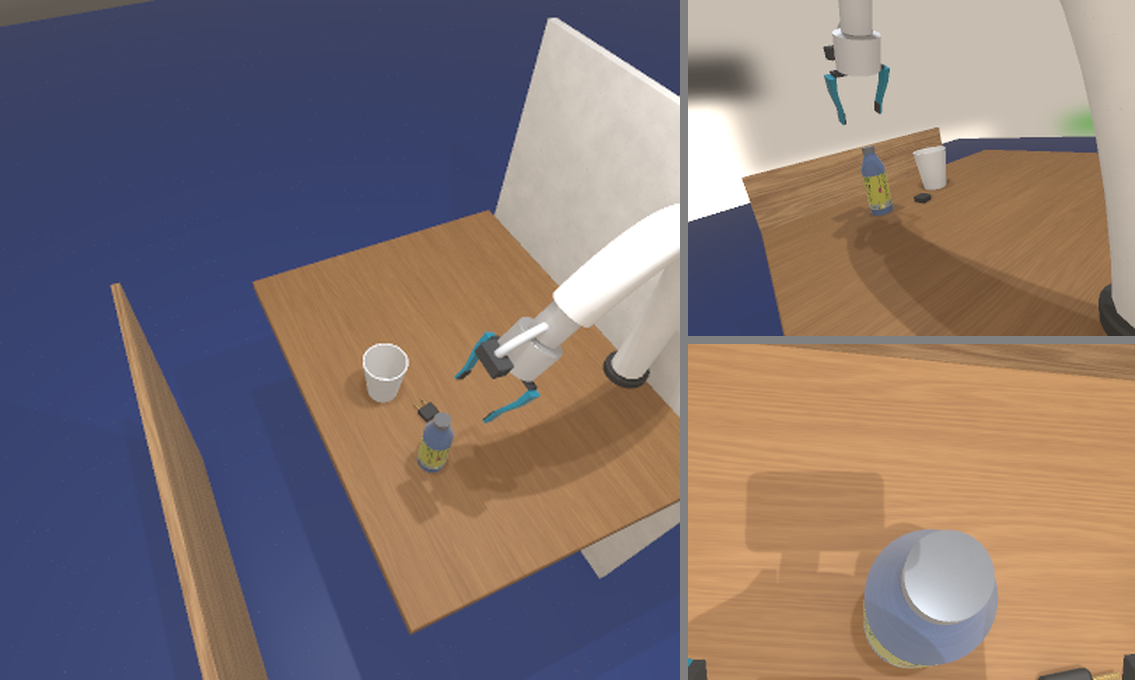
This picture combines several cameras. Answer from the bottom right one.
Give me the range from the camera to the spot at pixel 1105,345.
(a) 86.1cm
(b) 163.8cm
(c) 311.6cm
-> a
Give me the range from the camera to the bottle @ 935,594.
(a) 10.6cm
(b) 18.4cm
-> b
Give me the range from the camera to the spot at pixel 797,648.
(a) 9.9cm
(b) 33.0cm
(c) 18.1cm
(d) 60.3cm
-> b
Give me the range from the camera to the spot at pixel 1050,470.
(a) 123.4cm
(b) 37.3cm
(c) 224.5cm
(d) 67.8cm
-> b
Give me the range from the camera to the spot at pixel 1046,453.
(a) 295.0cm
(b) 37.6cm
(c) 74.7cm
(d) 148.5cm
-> b
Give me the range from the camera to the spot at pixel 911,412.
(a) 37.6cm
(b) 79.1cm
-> a
